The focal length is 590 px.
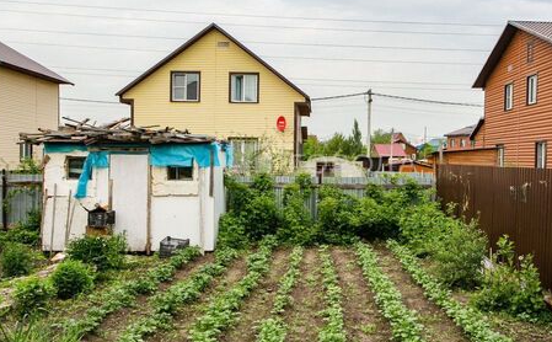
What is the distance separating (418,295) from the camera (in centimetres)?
864

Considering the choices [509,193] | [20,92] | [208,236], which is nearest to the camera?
[509,193]

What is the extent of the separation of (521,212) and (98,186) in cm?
863

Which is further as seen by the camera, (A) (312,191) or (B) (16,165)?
(B) (16,165)

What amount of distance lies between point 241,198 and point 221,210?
71cm

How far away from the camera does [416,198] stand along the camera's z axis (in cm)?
1494

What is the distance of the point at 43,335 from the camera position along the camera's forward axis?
626cm

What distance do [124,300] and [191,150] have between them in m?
4.96

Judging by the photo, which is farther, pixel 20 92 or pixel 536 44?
pixel 20 92

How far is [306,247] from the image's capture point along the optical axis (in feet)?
45.3

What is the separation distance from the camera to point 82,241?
11131mm

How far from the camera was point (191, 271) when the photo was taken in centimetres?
1091

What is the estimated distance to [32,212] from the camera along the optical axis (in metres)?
14.7

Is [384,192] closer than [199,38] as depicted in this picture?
Yes

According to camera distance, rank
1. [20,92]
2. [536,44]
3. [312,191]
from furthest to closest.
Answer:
[20,92] > [536,44] > [312,191]

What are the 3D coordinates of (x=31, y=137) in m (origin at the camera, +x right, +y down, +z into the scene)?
(-5.26, -0.74, 13.12)

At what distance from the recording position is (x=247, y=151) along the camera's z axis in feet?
73.5

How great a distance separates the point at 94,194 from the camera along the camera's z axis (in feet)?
42.7

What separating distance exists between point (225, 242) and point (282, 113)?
38.8ft

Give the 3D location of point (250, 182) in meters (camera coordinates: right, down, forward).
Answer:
(-0.65, 0.30, 15.25)

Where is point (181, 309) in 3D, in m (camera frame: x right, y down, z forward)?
(-1.25, 1.83, 8.04)

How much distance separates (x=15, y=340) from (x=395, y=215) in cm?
991

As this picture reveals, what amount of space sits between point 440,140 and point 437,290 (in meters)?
23.8
